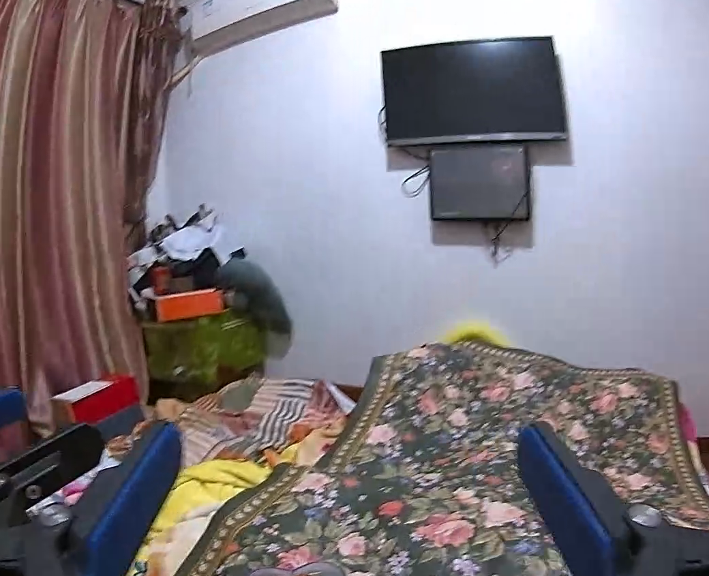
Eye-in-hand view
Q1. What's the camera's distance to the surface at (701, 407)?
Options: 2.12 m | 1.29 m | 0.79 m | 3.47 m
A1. 1.29 m

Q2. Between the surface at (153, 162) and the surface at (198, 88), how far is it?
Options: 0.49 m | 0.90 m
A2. 0.49 m

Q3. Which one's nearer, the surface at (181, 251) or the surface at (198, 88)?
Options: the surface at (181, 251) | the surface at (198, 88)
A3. the surface at (181, 251)

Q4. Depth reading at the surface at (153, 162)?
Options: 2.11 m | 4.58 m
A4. 2.11 m

